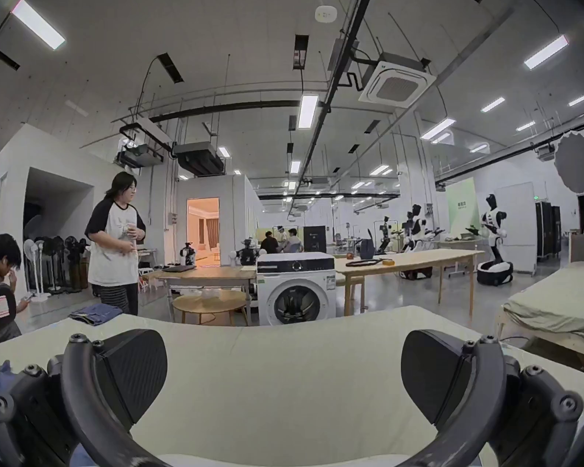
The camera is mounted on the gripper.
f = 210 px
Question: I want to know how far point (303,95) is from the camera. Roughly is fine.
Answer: Roughly 317 centimetres from the viewpoint.

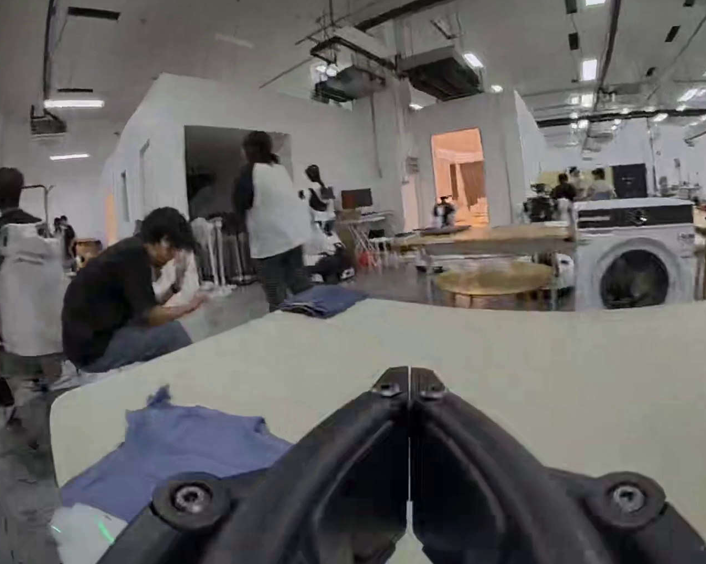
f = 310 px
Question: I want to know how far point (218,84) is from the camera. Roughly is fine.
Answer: Roughly 388 centimetres from the viewpoint.

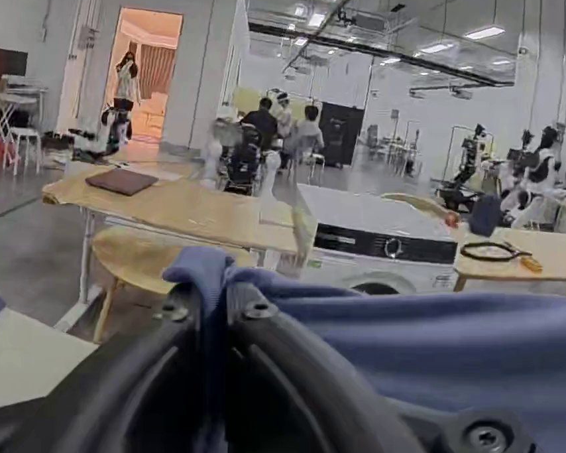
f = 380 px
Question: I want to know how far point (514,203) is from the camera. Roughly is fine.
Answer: Roughly 431 centimetres from the viewpoint.

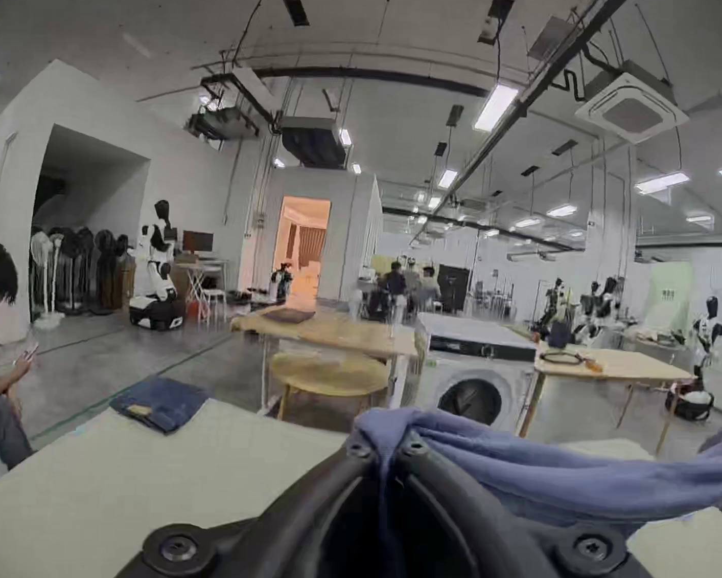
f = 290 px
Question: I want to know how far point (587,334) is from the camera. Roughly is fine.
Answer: Roughly 366 centimetres from the viewpoint.

